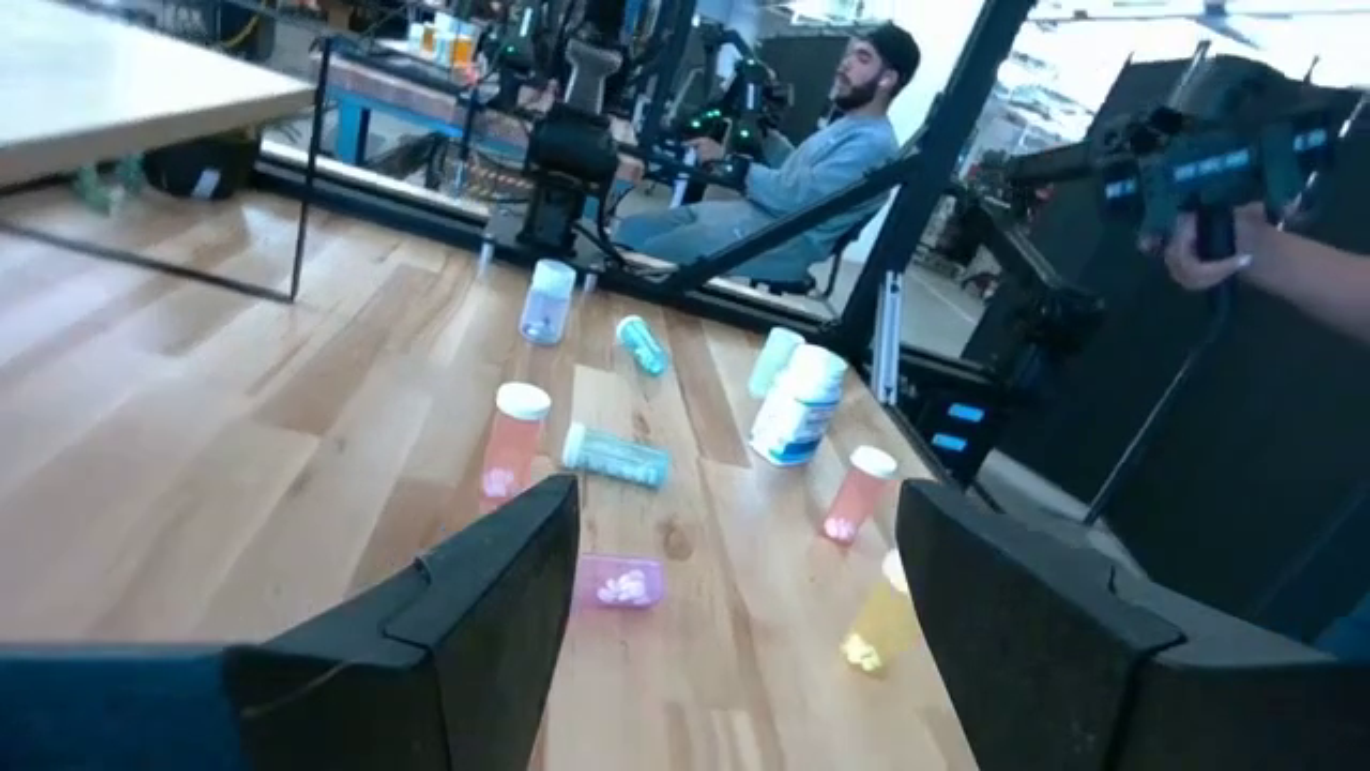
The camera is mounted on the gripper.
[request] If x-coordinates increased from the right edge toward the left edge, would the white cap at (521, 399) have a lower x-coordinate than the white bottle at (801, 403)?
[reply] no
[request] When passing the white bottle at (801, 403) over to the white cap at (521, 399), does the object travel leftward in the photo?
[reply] yes
